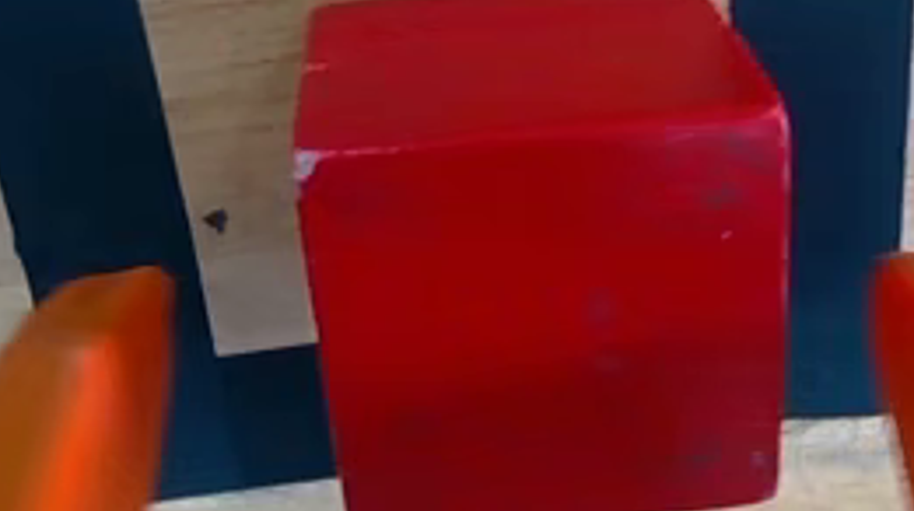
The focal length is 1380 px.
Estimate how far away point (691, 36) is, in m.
0.125
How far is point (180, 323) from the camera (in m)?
0.163
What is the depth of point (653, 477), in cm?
12.5
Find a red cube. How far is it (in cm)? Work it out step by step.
Location: (537, 169)
Edges: (308, 275), (786, 232)
Size in the image = sqrt((786 - 308)^2 + (275 - 232)^2) = 480 px
Physical size ≈ 3.9 cm
Distance = focal length * physical size / size in the image = 1380 * 3.9 / 480 = 11.2 cm
